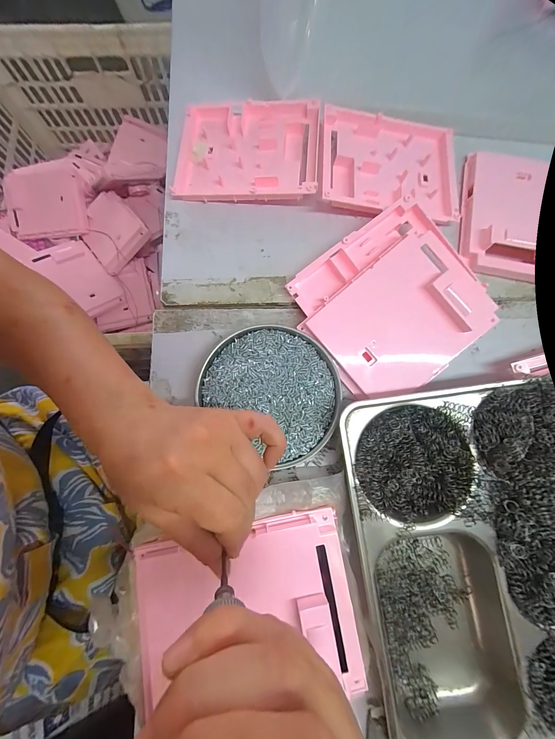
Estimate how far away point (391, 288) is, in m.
0.263
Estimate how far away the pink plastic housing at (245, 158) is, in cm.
32.4
